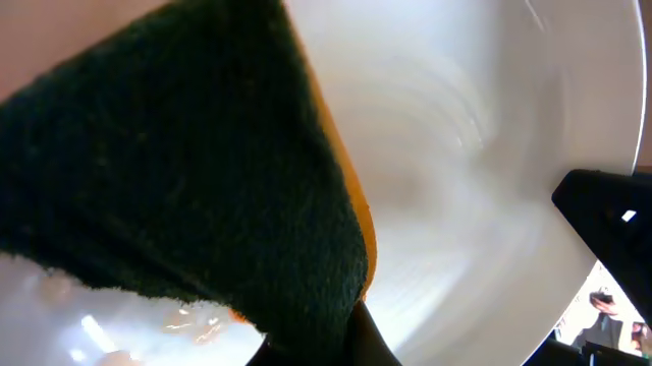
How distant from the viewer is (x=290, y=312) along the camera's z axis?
0.065 meters

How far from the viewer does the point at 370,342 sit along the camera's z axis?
63mm

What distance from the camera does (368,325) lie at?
0.068m

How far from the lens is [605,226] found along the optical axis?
11.4 cm
